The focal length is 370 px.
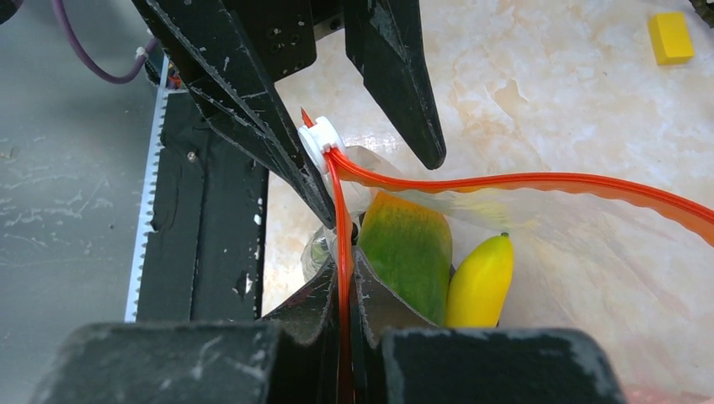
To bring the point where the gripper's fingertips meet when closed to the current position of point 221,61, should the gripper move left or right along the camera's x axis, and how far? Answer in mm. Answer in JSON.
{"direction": "left", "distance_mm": 37}

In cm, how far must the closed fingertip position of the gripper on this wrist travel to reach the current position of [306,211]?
21.1

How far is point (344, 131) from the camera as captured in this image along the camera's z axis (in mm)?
372

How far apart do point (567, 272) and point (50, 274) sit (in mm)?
493

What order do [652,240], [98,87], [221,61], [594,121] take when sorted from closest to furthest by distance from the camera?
[221,61]
[652,240]
[594,121]
[98,87]

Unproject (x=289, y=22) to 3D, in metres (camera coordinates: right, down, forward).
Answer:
(-0.028, -0.075, 0.150)

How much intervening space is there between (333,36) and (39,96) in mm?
348

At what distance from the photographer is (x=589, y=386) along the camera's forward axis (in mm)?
31

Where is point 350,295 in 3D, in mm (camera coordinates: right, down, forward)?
(-2, 25, 98)

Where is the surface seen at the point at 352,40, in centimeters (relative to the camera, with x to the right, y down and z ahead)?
(-0.2, -7.1, 15.8)

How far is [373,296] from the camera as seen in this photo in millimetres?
93

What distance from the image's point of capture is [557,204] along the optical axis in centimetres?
33.1

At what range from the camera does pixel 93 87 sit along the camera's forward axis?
0.414m

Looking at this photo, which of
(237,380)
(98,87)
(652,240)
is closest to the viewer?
(237,380)

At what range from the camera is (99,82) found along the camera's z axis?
16.31 inches

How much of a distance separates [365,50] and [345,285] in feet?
0.328

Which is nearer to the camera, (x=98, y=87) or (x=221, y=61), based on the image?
(x=221, y=61)

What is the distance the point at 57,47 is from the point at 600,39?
0.613 m

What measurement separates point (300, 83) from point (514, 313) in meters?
0.309

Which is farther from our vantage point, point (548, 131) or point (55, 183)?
point (55, 183)

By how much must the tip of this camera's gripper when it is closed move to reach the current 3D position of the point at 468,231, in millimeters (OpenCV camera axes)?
(106, 5, 183)

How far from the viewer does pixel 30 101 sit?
41.5 cm

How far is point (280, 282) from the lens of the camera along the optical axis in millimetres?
340

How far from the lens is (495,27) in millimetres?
384

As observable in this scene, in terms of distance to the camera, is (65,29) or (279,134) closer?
(279,134)

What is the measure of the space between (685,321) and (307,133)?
0.353 metres

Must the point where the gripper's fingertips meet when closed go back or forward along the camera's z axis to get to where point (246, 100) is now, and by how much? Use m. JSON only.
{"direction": "back", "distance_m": 0.033}
